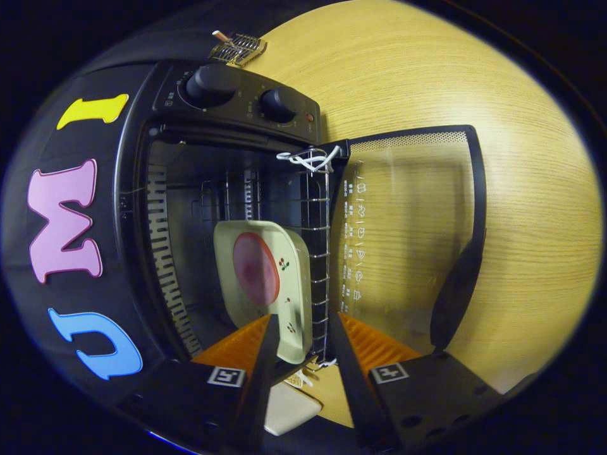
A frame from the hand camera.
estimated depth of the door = 14.4 centimeters.
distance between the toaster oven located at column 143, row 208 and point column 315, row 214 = 12.5 centimeters.
